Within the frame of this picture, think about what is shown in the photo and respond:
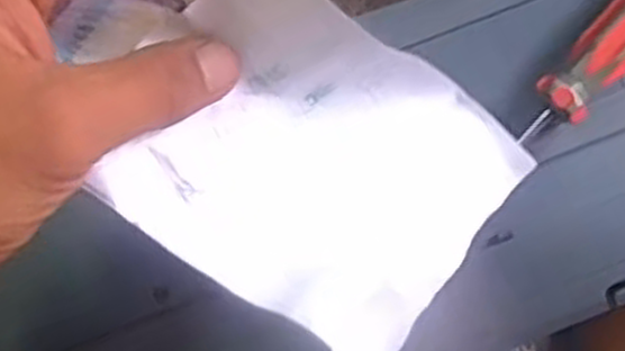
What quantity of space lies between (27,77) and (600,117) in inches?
9.46

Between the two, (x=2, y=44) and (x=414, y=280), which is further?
(x=414, y=280)

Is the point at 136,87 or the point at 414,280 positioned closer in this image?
the point at 136,87

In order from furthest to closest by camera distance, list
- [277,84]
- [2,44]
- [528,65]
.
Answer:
[528,65] → [277,84] → [2,44]

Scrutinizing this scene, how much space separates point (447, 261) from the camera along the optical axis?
0.302m

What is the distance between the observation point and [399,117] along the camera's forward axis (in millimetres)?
301

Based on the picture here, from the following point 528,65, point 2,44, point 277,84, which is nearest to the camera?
point 2,44

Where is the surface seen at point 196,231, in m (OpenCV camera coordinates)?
(-0.035, 0.017, 0.277)

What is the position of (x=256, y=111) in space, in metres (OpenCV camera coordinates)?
(-0.017, -0.020, 0.286)

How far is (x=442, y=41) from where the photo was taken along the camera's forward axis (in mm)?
365

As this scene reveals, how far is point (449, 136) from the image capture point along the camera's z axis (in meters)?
0.304

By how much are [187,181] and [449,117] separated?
92 mm

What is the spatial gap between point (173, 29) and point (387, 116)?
0.252 ft

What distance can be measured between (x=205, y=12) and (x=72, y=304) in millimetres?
167

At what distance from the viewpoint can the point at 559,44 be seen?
14.26 inches

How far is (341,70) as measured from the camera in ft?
0.931

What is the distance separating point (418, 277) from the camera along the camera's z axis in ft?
0.982

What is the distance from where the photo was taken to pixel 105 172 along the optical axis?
0.844ft

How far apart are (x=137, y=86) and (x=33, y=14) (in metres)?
0.031

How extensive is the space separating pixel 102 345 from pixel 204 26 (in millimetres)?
178

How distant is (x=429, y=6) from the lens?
0.369 m

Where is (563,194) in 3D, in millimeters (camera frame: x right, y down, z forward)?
(107, 8, 377)

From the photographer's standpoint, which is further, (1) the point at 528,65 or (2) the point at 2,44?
(1) the point at 528,65
